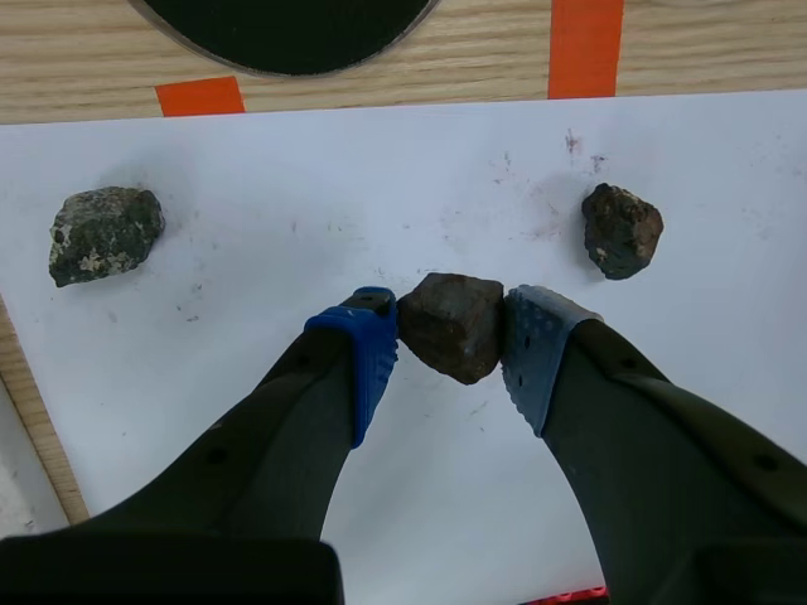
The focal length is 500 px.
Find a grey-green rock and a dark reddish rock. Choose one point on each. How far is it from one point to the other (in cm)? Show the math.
Grey-green rock: at (105, 235), depth: about 11.4 cm
Dark reddish rock: at (621, 230), depth: about 13.4 cm
Offset across the image: about 12.8 cm
Depth offset = 13.4 - 11.4 = 2.0 cm
Distance = sqrt(offset across the image^2 + depth offset^2) = sqrt(12.8^2 + 2.0^2) = 13.0 cm
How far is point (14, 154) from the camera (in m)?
0.122
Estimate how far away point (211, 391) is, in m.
0.155
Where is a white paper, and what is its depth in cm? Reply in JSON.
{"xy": [317, 165], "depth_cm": 13.4}
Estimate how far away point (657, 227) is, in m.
0.136
